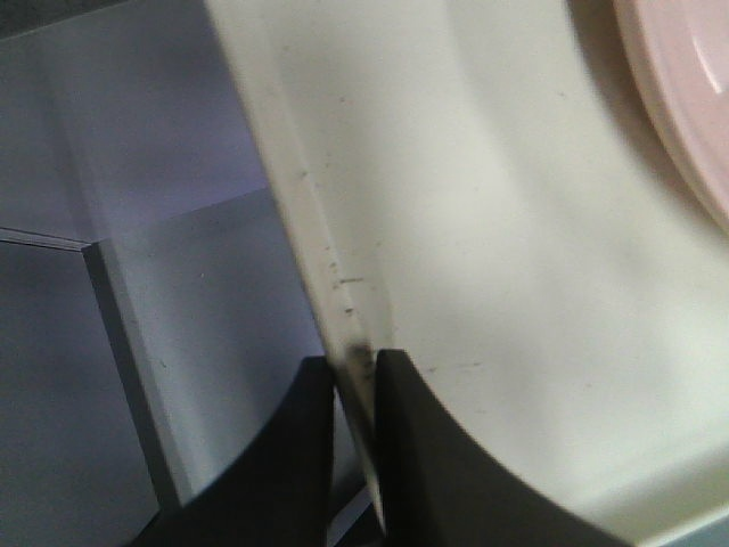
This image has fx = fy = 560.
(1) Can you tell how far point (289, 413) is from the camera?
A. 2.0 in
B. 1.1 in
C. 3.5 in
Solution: C
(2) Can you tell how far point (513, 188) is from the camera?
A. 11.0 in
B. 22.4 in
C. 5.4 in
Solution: C
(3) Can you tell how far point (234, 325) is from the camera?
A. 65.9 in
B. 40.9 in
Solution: B
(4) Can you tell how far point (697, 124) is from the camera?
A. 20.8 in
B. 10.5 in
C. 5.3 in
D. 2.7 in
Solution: C
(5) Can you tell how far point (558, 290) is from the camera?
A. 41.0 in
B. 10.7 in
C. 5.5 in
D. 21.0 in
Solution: C
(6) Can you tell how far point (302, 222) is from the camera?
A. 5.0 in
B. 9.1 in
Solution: A
